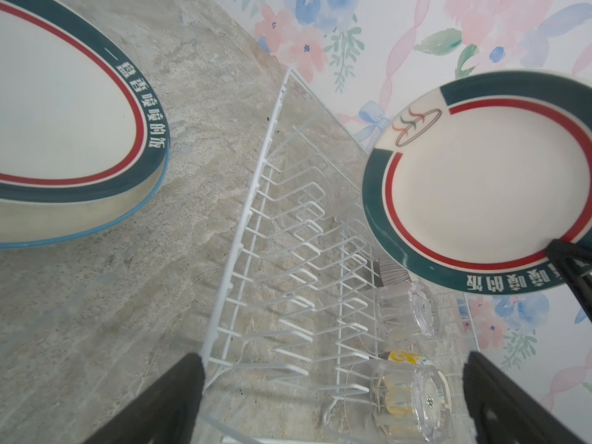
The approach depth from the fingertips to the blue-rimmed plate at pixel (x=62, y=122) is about 15.4 centimetres.
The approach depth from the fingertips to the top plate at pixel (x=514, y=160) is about 14.9 centimetres.
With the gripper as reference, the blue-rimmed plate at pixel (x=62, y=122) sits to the left.
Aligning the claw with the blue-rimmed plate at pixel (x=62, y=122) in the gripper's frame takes 20.7 centimetres to the left and 5.4 centimetres up.
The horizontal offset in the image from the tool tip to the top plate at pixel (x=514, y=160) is 15.0 centimetres to the right.
